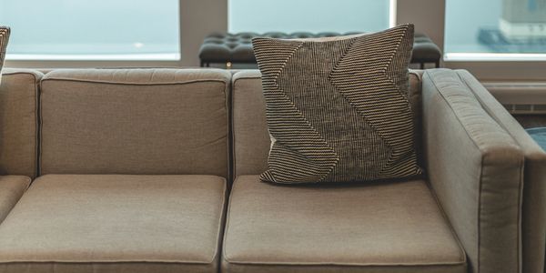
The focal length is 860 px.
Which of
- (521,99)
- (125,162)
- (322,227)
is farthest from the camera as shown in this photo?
(521,99)

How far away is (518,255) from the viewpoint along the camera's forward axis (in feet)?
6.89

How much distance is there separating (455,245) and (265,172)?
27.2 inches

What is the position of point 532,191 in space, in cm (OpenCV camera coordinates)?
(63, 13, 207)

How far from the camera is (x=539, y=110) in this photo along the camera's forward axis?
4.35 meters

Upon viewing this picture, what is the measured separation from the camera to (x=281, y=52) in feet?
8.56

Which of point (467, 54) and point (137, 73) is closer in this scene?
point (137, 73)

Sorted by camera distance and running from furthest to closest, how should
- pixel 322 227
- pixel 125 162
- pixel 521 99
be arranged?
pixel 521 99
pixel 125 162
pixel 322 227

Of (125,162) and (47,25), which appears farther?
(47,25)

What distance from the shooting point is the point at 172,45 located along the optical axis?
4.59m

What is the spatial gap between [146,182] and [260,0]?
2.10 m

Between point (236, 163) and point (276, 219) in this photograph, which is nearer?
point (276, 219)

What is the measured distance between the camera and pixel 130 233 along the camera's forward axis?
224 centimetres

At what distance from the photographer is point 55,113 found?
9.01 feet

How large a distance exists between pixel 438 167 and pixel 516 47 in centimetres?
232

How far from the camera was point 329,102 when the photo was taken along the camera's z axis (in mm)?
2547

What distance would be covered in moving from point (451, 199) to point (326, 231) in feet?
1.16

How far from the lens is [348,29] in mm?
4551

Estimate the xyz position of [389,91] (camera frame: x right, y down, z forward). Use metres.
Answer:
(0.35, -0.13, 2.55)

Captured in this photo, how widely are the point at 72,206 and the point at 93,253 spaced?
347 mm

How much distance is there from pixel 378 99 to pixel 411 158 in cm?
23

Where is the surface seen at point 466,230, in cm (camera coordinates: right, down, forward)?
(49, 24, 216)

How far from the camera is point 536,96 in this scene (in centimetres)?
432
